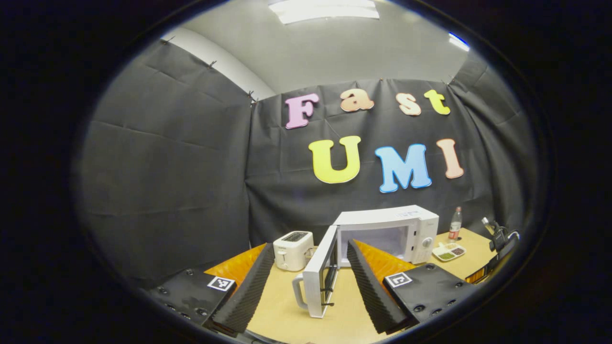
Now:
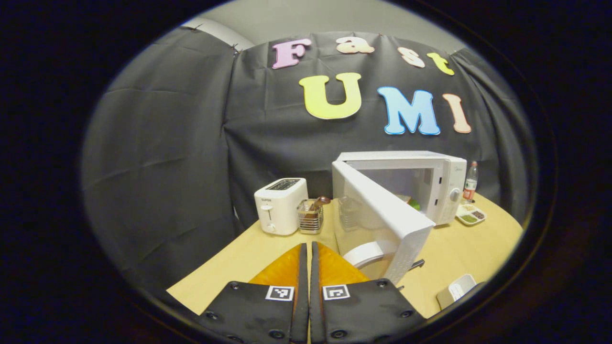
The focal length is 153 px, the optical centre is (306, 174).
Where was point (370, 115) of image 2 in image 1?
[368, 176]
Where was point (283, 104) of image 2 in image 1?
[295, 167]
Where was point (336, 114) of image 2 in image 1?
[339, 179]
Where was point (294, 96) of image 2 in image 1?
[304, 159]
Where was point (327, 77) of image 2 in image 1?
[332, 142]
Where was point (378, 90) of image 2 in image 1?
[376, 151]
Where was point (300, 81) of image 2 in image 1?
[309, 145]
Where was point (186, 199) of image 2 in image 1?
[213, 239]
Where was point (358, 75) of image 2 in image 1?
[358, 138]
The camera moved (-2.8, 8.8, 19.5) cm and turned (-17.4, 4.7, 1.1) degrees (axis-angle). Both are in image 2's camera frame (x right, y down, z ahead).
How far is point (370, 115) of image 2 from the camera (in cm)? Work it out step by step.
Match in image 1: (368, 176)
Lens distortion: too large to triangulate
Depth ≈ 70.0 cm
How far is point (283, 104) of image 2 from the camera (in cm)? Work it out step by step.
Match in image 1: (295, 167)
Lens distortion: too large to triangulate
Depth ≈ 76.3 cm
